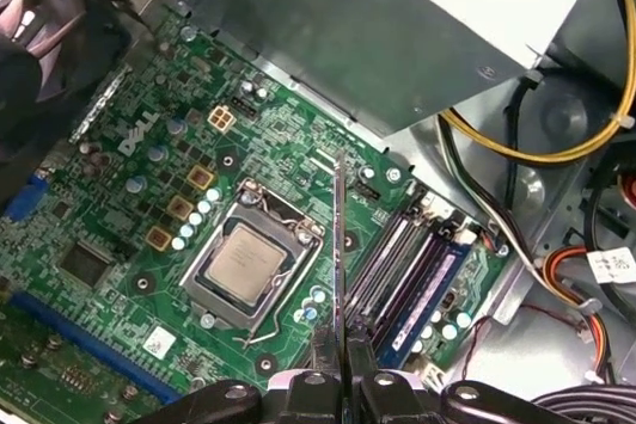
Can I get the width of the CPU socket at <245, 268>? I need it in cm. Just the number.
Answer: 4.7
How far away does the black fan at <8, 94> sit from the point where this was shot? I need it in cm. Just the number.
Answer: 14.7
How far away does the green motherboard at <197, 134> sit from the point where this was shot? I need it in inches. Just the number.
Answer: 9.7
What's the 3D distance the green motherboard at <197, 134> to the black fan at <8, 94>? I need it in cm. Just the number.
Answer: 10.6
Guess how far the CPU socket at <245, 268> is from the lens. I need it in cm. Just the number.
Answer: 23.8
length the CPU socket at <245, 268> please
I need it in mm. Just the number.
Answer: 67
